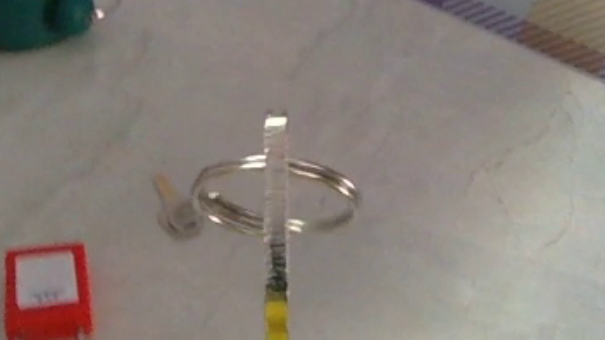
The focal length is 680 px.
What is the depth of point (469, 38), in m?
0.621
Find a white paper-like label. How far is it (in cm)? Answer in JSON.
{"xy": [45, 277], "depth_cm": 32.5}
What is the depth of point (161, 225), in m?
0.390
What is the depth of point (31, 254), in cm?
33.4
